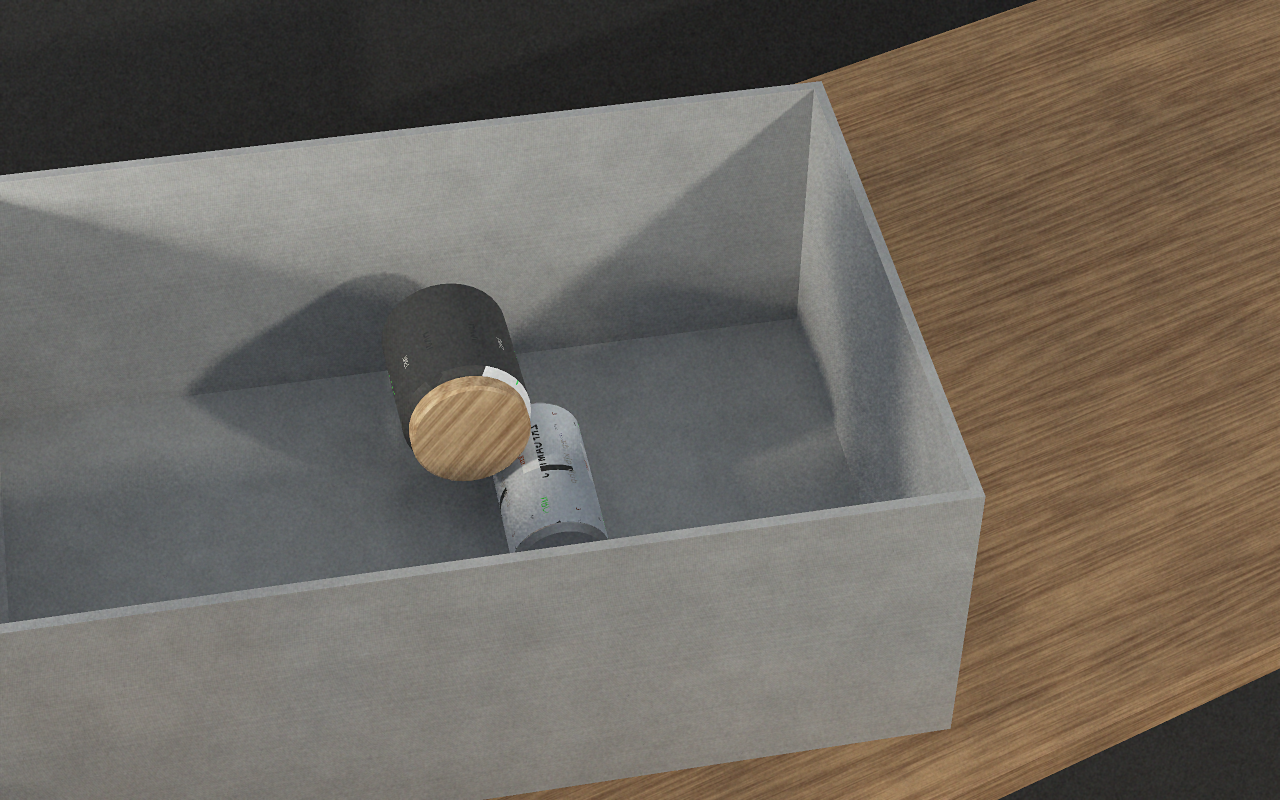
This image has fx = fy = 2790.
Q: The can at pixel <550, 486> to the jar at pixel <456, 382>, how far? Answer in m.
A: 0.10
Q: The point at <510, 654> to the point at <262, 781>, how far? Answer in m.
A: 0.18
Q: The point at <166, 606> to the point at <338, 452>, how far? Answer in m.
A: 0.40
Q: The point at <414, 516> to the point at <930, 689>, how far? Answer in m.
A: 0.39
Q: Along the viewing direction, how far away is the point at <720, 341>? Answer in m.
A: 2.06
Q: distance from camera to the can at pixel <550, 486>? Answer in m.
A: 1.86
